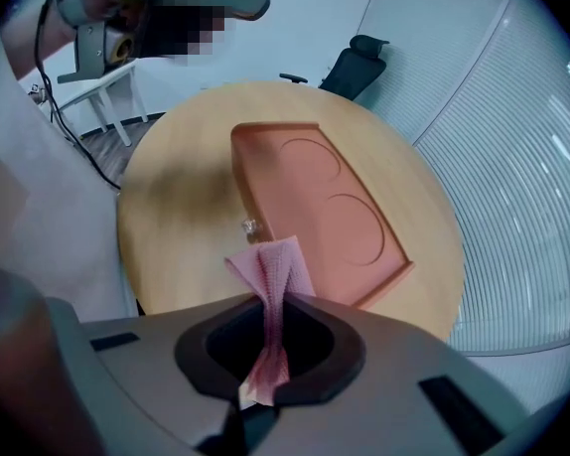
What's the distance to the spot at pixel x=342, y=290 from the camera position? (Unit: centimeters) 12.7 cm
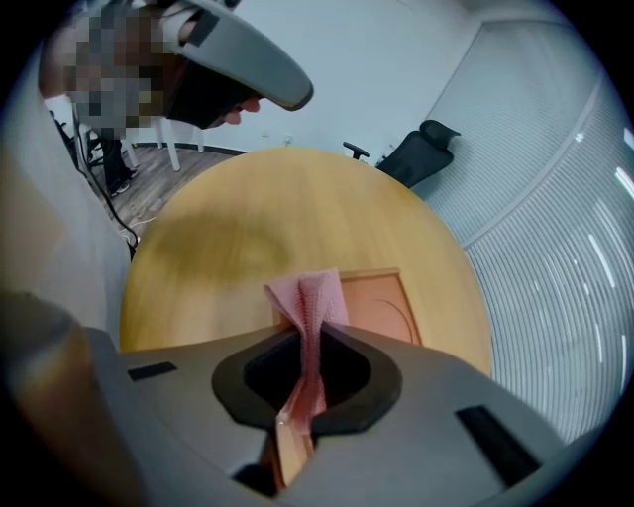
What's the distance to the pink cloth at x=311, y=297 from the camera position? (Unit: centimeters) 9.6 cm
